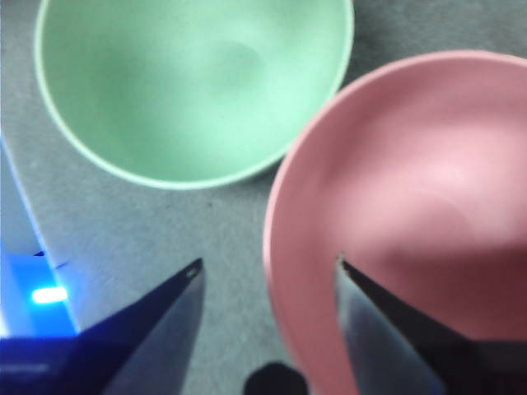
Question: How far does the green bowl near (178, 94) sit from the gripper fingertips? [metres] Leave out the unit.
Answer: 0.15

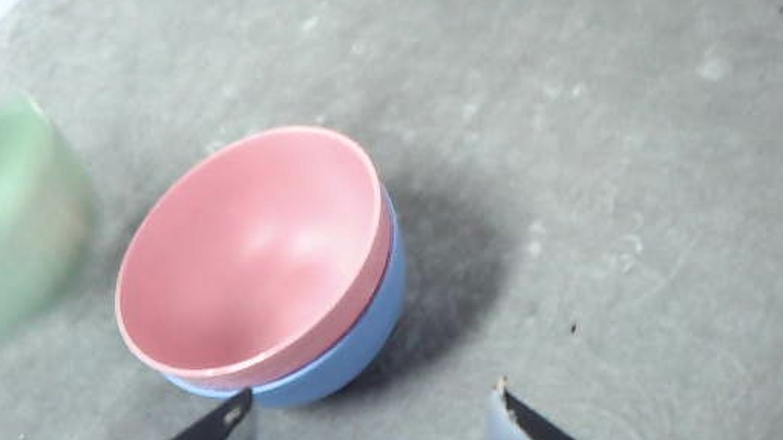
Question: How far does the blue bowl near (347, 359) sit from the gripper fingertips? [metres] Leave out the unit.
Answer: 0.18

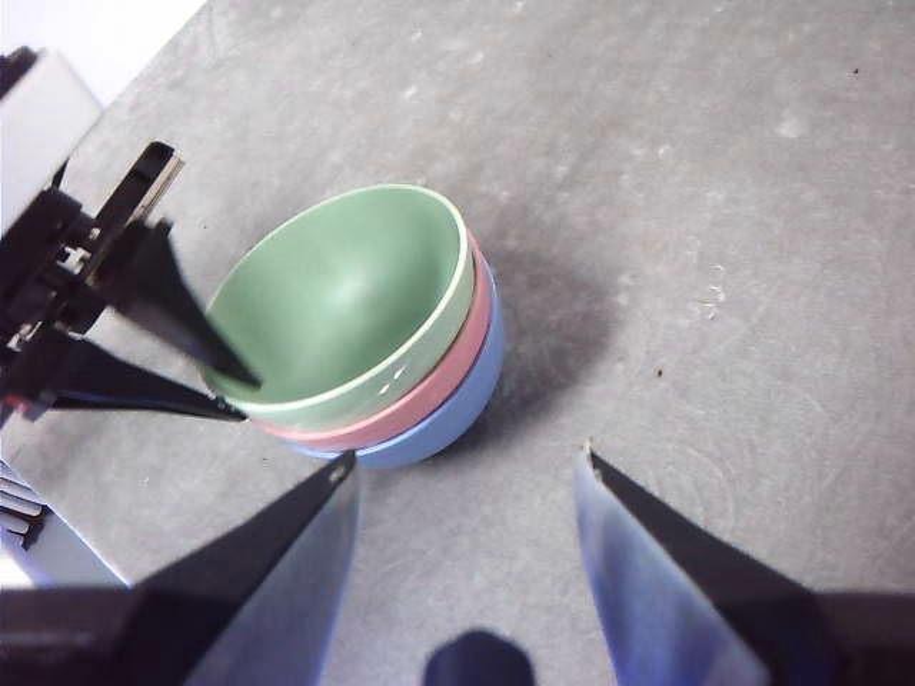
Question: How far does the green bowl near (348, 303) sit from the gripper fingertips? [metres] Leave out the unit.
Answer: 0.28

